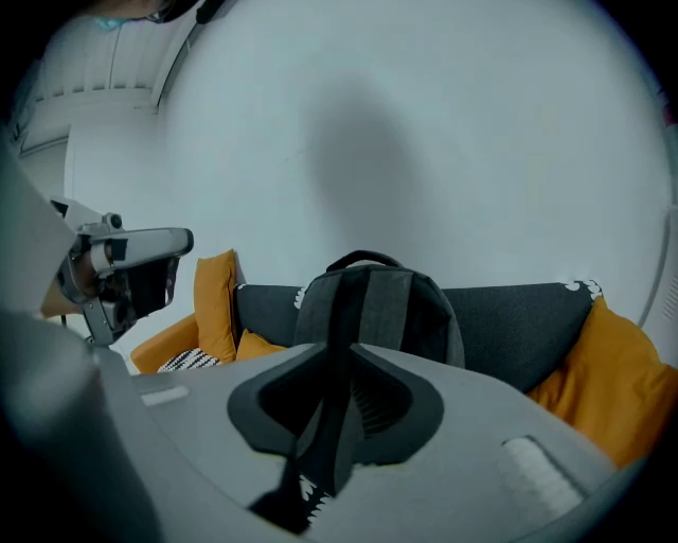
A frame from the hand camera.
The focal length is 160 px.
Q: Need depth of the surface at (404, 220) from the camera. Measure in mm.
A: 290
Q: what is distance of the surface at (422, 285) to the camera
Measure in mm.
A: 184
Q: Is the surface at (274, 232) nearer to the point the photo was taken from than the surface at (190, 260)? Write 1 for yes and 0 for no.
A: 1
Q: How far does the surface at (373, 159) lie from the point of view of this shot, in mm?
A: 273
